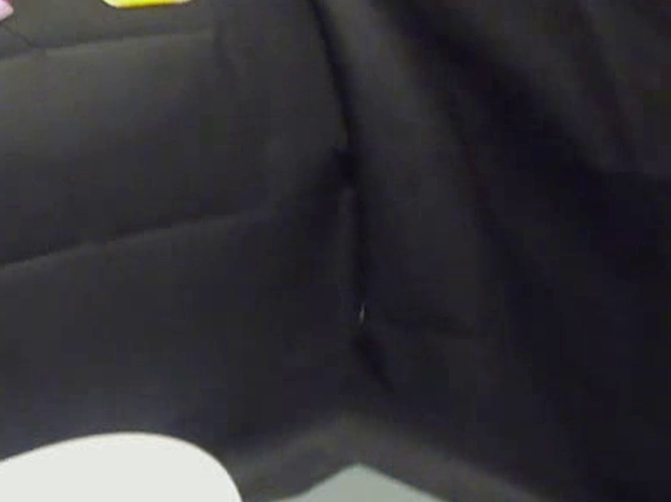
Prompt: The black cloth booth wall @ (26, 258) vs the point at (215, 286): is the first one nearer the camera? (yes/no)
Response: Yes

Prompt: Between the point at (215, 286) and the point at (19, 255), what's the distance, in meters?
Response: 0.331

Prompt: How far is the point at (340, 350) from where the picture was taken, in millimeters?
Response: 1112

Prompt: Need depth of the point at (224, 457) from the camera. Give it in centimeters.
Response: 98.7

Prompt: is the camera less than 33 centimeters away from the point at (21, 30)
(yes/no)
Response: No

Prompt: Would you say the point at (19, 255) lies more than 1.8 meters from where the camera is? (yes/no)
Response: No

